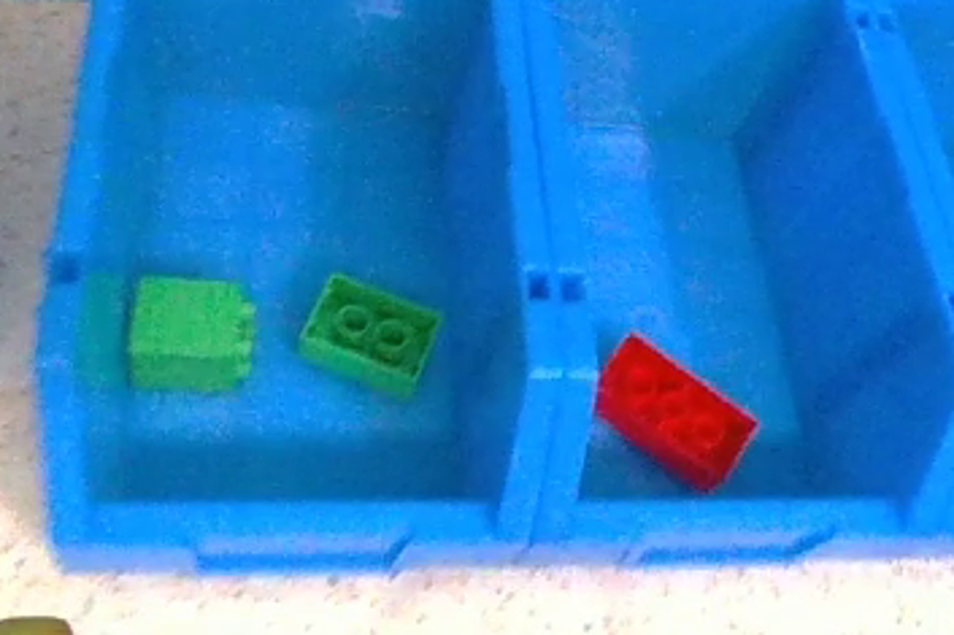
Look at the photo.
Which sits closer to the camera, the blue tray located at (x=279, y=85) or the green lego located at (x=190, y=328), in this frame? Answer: The green lego.
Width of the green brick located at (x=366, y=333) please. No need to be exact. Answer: 5 centimeters.
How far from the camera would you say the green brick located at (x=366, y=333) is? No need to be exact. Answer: 41 centimeters.
